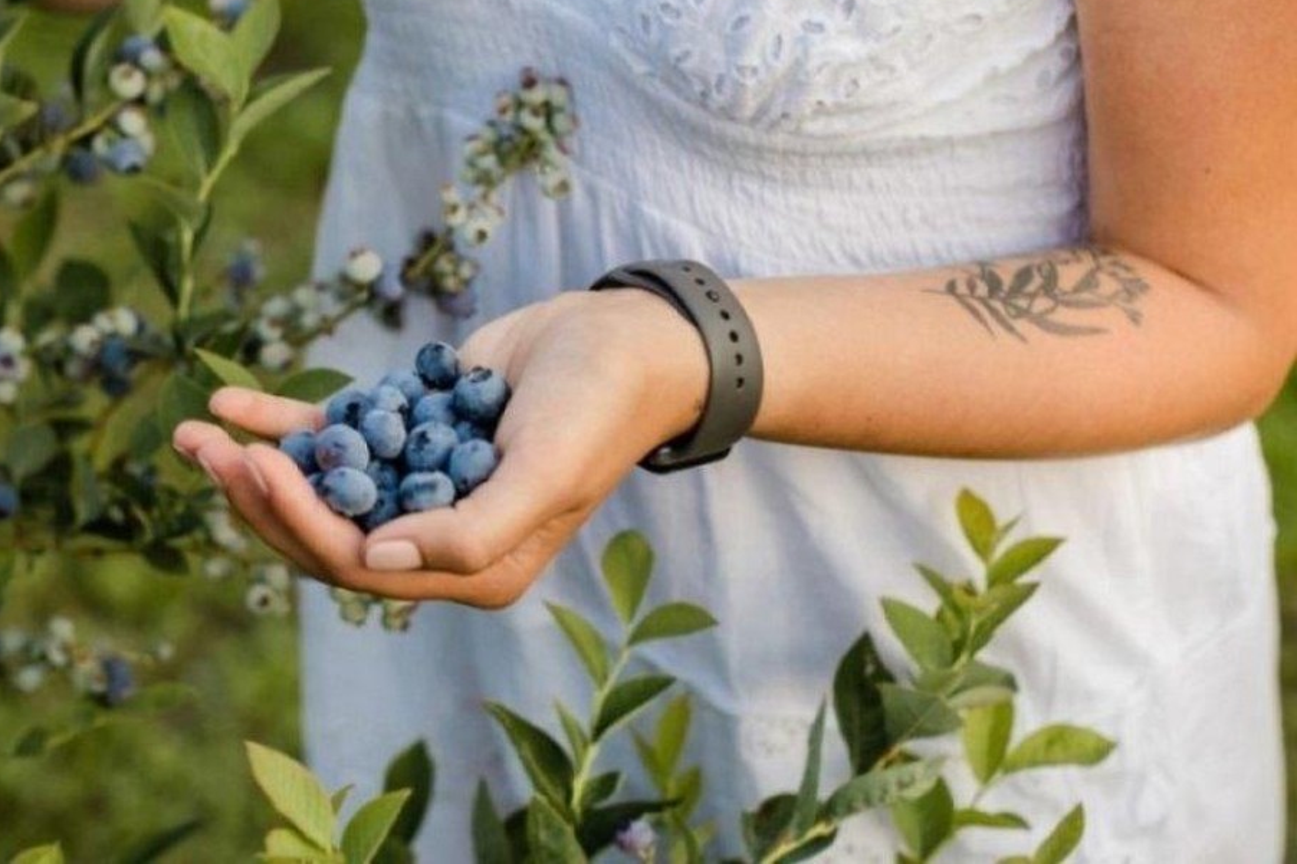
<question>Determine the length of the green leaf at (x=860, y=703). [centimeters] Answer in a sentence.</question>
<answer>Judging from the image, the green leaf at (x=860, y=703) is about 4.4 centimeters long.</answer>
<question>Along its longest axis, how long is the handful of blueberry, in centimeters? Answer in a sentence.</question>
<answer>The estimate for the length of the handful of blueberry is 6.2 centimeters.</answer>
